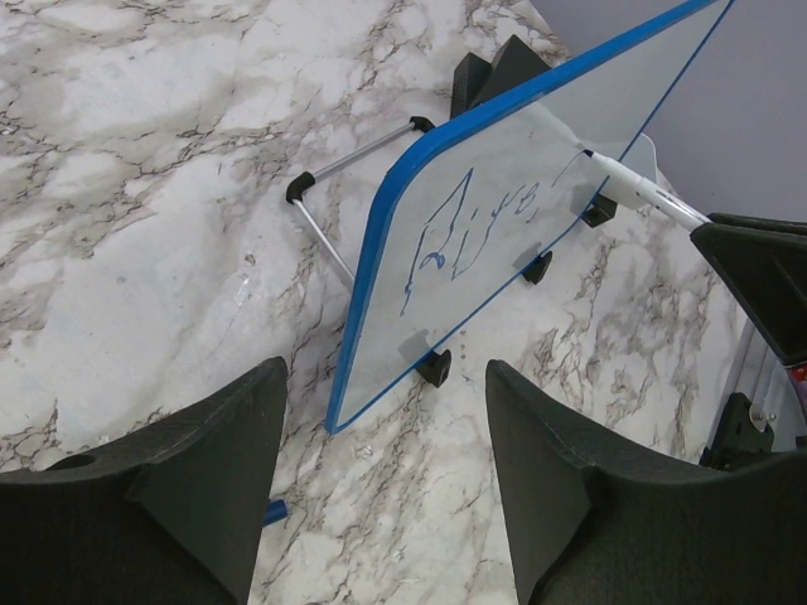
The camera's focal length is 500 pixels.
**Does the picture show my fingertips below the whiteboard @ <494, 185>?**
Yes.

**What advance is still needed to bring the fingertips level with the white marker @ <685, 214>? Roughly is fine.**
Around 125 millimetres.

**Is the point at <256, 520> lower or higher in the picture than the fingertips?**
Lower.

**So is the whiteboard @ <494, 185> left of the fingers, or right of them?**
Right.

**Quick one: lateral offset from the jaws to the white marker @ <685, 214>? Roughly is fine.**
155 millimetres right.

